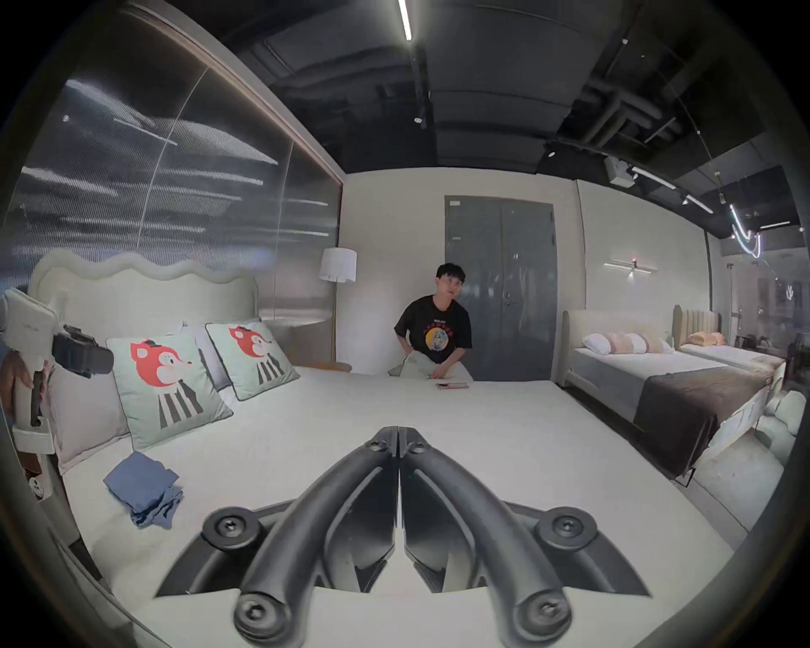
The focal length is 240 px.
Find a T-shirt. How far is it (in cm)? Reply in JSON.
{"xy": [437, 331], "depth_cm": 164.6}
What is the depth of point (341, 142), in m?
2.842
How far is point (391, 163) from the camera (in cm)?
276.4
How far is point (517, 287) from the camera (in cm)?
268.1
